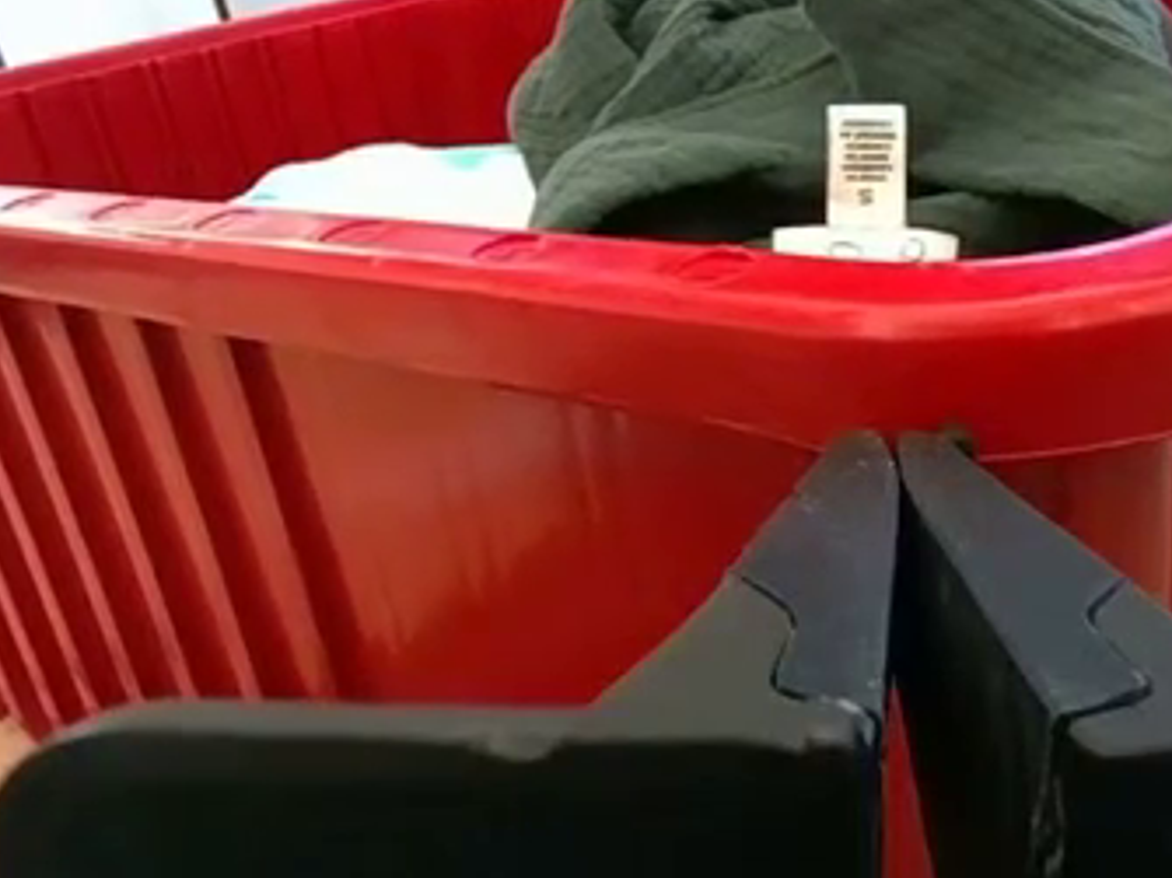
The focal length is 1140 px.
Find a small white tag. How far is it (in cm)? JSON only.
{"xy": [862, 124], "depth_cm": 25.3}
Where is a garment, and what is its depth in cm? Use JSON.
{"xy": [746, 19], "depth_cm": 32.1}
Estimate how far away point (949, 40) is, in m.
0.262
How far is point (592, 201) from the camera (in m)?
0.268
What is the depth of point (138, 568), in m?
0.232
